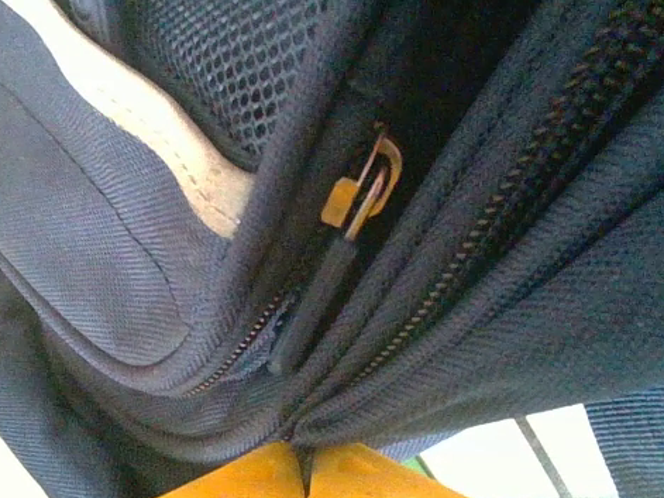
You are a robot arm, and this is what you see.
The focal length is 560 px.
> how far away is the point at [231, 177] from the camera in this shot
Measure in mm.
About 87 mm from the camera.
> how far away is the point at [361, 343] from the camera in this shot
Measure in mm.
About 85 mm from the camera.
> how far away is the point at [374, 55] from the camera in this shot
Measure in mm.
About 75 mm from the camera.
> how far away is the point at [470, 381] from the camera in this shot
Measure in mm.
About 79 mm from the camera.
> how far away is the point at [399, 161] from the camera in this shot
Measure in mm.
About 80 mm from the camera.
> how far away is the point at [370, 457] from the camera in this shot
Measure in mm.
About 80 mm from the camera.
